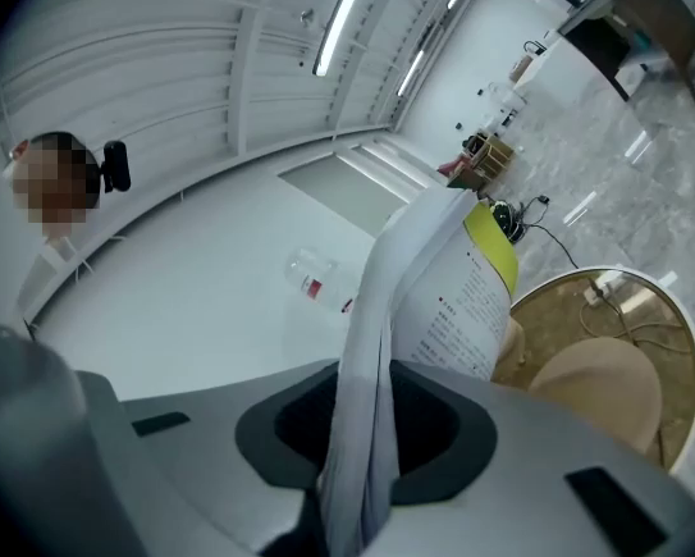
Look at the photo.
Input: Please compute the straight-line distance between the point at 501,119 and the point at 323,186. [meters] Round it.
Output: 5.53 meters
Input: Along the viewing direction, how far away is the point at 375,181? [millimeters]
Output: 3160 millimeters
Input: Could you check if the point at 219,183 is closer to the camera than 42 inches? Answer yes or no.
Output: no
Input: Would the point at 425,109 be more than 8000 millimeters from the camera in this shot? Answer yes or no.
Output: no
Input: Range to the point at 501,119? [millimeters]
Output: 3337 millimeters
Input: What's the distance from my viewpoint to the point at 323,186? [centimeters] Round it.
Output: 256 centimeters
